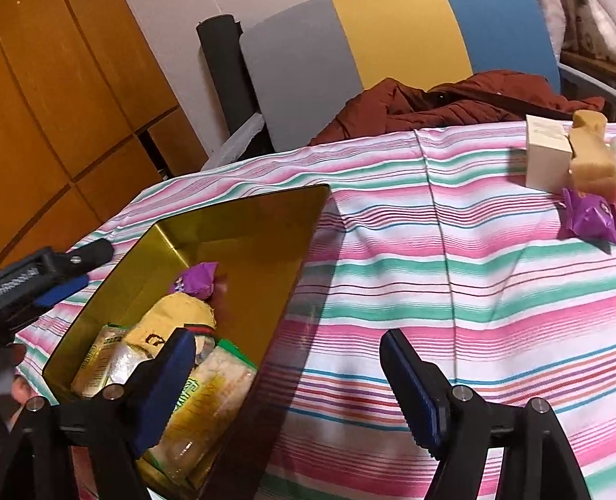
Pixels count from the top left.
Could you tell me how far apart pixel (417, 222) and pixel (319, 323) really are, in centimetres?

12.9 cm

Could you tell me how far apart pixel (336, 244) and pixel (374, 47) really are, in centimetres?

82.5 cm

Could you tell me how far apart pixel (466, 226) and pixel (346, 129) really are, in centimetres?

38.7 cm

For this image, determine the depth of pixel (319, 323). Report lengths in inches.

8.6 in

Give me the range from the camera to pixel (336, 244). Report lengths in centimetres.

26.5 cm

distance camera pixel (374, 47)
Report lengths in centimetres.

75.9 cm

